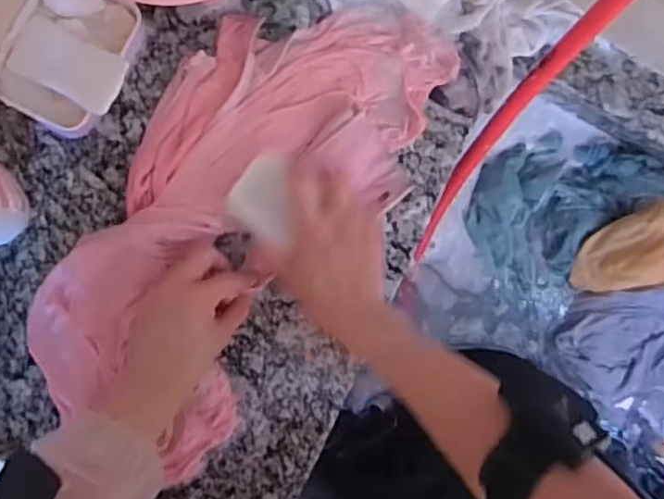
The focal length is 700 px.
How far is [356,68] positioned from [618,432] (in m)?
0.519

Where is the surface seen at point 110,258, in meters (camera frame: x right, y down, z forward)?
(-0.185, 0.008, 0.582)

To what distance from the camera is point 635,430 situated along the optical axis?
831 millimetres

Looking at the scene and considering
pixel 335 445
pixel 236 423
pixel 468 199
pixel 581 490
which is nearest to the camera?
pixel 581 490

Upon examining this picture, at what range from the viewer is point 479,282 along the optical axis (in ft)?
2.625

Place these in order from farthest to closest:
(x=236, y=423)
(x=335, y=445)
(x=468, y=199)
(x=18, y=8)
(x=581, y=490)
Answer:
(x=468, y=199)
(x=335, y=445)
(x=236, y=423)
(x=18, y=8)
(x=581, y=490)

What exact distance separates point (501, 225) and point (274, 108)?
31.8 cm

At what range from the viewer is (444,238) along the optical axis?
31.45 inches

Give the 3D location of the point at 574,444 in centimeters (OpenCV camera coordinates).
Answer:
(15.0, 12.0, 44.3)

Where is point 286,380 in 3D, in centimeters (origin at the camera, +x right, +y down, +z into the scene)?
(-4.1, 11.8, 63.9)

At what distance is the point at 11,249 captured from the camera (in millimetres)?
594

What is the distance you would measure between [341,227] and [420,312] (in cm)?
24.8

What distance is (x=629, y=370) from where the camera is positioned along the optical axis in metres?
0.826

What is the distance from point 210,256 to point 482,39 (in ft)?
1.050

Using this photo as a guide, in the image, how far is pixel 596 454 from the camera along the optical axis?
44.3cm

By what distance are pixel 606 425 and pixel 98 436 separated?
1.918 ft

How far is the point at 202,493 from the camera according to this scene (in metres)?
0.625

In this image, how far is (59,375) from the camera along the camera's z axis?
0.573 m

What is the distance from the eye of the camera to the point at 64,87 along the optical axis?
589 millimetres

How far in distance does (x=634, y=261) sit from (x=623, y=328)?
0.079m

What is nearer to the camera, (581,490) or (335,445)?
(581,490)

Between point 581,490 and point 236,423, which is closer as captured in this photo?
point 581,490

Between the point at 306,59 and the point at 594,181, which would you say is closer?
the point at 306,59
